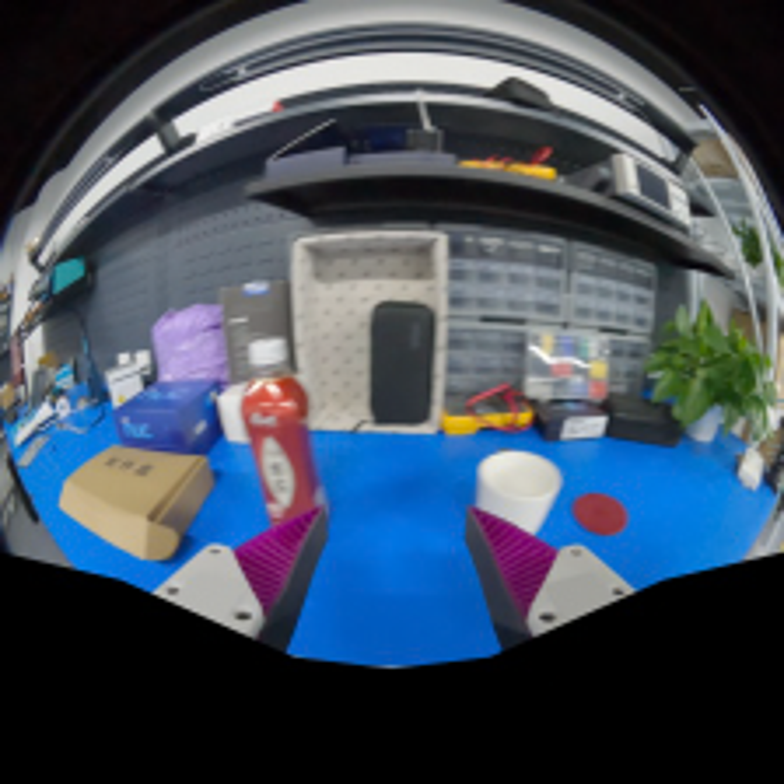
<question>Across, is the dark door at (400, 365) bigger than 20 centimetres? True or false?</question>
<answer>False.</answer>
<question>What's the physical length of the dark door at (400, 365) in centimeters?</question>
<answer>20.9</answer>
<question>Tell me the distance between the camera and the blue bench at (404, 526). Give it in centimeters.</question>
<answer>33.5</answer>
<question>Which is the more faraway one, the table at (404, 561) or the purple container at (190, 341)?</question>
<answer>purple container</answer>
<question>Depth-wise, the bottle at (278, 446) or the cup at (516, 488): which comes first?</question>
<answer>bottle</answer>
